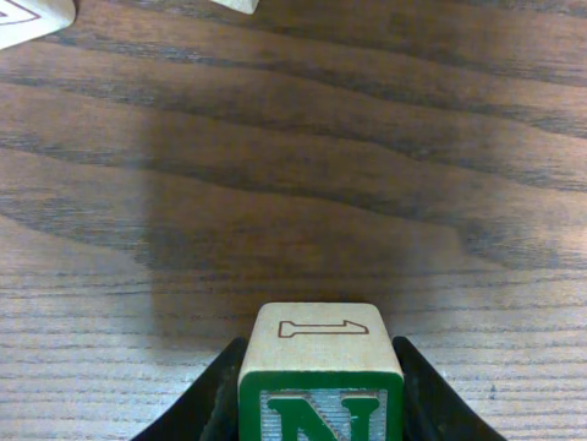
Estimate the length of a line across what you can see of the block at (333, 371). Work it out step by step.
Actual span ~ 2.8 cm
Endpoints: (241, 371), (401, 371)
Span in pixels = 401 - 241 = 160 px
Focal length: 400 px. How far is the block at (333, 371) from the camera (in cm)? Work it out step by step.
Depth = focal length * actual span / span in pixels = 400 * 2.8 / 160 = 7.0 cm
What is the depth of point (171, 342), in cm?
9.9
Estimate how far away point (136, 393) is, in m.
0.101
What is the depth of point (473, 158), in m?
0.096
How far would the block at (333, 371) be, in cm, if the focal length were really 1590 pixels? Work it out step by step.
Depth = focal length * actual span / span in pixels = 1590 * 2.8 / 160 = 27.8 cm
